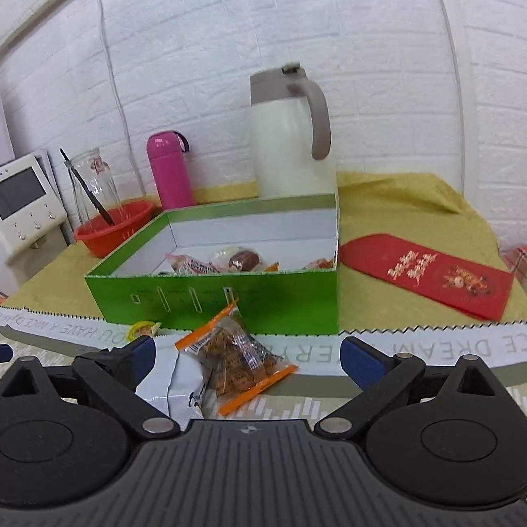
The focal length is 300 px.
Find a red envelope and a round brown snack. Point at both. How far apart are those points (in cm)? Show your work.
Red envelope: at (472, 288), depth ≈ 25.4 cm
Round brown snack: at (242, 262), depth ≈ 35.2 cm
Offset in the image plane ≈ 24.3 cm
Depth offset = 35.2 - 25.4 = 9.8 cm
Total distance = √(offset in the image plane² + depth offset²) = √(24.3² + 9.8²) = 26.2 cm
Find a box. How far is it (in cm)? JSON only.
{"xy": [292, 231], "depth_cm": 43.4}
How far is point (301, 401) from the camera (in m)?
0.204
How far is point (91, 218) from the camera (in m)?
0.552
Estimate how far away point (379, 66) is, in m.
0.391
